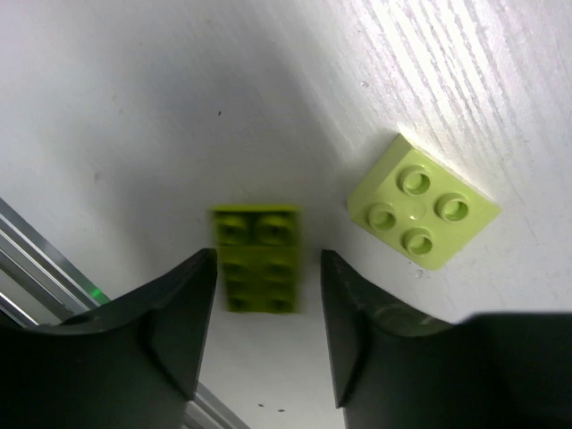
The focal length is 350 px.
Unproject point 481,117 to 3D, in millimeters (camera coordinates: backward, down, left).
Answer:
(-119, -34, -69)

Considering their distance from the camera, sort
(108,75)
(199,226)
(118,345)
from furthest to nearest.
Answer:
(199,226) > (108,75) > (118,345)

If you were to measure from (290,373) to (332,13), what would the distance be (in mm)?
163

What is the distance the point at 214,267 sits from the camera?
142 millimetres

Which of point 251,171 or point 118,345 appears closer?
point 118,345

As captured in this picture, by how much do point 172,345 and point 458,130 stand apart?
115mm

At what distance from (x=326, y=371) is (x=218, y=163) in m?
0.119

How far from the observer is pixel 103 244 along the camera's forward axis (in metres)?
0.157

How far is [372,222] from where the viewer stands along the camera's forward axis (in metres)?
0.118

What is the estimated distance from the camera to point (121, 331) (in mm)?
64

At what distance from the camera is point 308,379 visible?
7.22 inches

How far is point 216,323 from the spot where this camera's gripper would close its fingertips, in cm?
4.9

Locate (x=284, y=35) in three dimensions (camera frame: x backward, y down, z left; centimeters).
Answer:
(-11.4, -5.9, -0.2)

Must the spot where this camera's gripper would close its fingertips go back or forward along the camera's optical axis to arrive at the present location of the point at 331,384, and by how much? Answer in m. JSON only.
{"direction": "forward", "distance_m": 0.034}

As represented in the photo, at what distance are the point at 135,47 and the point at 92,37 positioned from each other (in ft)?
0.050

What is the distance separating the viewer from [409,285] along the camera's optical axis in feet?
0.498

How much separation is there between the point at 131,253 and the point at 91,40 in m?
0.086

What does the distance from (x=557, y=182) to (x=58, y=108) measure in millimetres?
187

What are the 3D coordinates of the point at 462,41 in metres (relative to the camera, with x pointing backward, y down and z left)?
(-0.110, -0.056, -0.058)

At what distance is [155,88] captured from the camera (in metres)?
0.125

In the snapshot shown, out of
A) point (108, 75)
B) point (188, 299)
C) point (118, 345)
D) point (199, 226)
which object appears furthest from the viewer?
point (199, 226)

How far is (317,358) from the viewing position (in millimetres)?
176

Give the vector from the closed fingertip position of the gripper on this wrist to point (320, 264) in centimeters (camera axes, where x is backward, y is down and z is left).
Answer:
(-0.2, 0.4, -2.3)

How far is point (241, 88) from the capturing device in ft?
0.401

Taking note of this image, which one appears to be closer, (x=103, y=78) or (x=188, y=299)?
(x=188, y=299)

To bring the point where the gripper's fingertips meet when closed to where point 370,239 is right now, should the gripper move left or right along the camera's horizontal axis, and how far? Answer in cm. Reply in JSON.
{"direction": "right", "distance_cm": 4.3}
